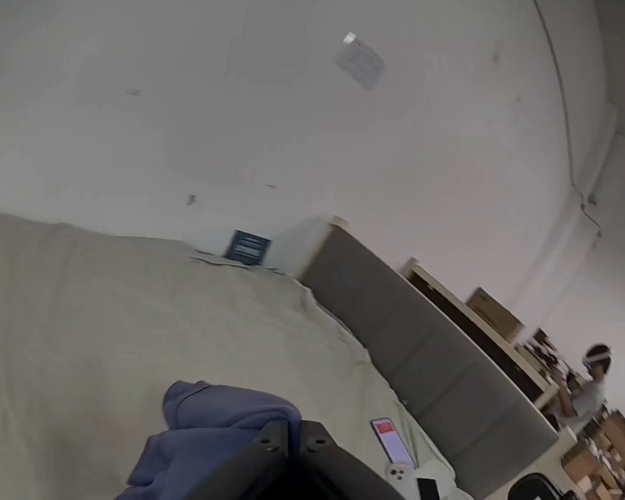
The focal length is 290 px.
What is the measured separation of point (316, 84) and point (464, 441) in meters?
1.259

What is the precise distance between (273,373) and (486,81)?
1.922 meters

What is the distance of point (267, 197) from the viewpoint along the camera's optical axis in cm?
113.4

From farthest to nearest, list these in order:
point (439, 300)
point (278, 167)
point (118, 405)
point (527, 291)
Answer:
point (527, 291), point (439, 300), point (278, 167), point (118, 405)

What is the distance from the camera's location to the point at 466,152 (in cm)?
159.4

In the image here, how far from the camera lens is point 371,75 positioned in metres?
1.068

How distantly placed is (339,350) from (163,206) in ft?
2.577

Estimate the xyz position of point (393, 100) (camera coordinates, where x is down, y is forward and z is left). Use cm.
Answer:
(-68.5, 117.9, -36.5)

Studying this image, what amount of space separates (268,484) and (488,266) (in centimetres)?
317.9

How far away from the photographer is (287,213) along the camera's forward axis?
1219 mm

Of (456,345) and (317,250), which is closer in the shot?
(456,345)

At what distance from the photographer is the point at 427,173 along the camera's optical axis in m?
1.527

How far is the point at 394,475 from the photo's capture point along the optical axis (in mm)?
490

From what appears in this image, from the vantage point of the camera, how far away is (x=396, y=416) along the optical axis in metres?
0.698

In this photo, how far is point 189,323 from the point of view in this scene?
63.8 cm

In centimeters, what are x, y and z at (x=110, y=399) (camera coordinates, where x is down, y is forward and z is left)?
(23.4, 34.8, 33.5)

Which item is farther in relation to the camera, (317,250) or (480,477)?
(317,250)

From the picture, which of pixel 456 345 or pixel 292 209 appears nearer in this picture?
pixel 456 345

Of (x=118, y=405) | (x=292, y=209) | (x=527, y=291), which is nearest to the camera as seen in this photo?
(x=118, y=405)

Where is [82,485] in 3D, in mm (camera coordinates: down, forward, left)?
(297, 201, 307)

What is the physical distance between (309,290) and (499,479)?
3.018 ft

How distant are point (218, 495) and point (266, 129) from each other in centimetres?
107.8

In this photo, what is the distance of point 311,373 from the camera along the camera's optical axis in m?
0.704
